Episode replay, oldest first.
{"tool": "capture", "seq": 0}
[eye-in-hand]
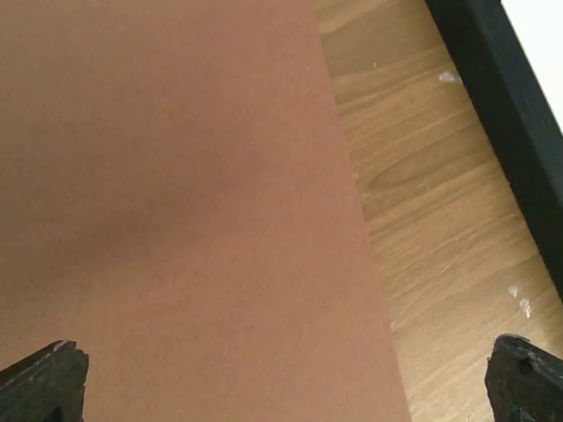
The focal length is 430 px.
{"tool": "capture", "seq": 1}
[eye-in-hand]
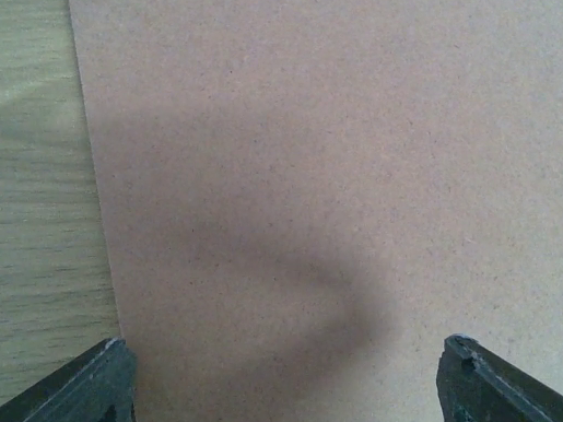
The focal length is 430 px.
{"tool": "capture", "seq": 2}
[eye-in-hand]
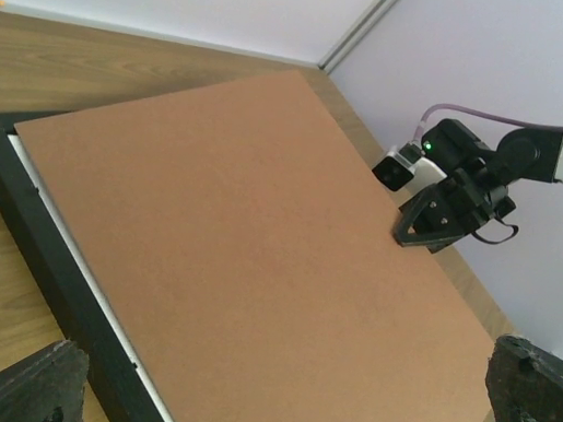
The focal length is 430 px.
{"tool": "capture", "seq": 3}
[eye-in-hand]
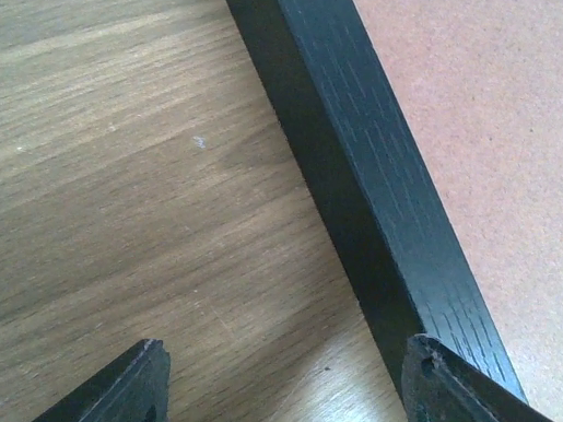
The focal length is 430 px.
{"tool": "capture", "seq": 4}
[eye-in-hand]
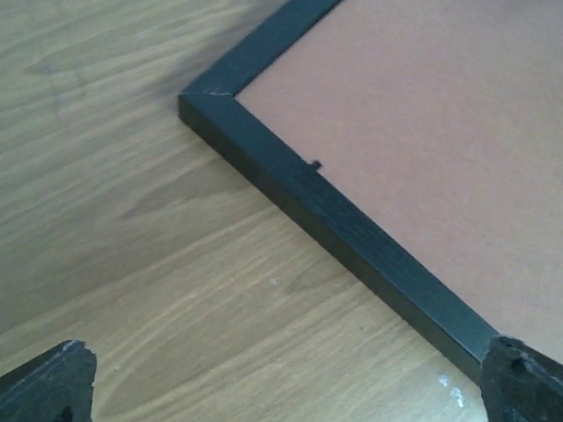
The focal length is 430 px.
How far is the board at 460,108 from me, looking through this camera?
26.4 cm
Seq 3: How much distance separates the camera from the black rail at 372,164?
9.9 cm
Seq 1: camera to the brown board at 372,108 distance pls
11.3 cm
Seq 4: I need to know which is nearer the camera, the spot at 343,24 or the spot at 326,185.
The spot at 326,185
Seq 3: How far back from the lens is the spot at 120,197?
10.0 cm
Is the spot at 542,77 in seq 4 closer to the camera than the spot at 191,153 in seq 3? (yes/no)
No
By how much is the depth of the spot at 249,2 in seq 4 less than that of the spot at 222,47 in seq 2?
43.9 cm
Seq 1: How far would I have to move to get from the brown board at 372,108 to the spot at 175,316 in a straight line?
7.2 cm
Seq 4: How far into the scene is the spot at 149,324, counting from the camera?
19.6 cm
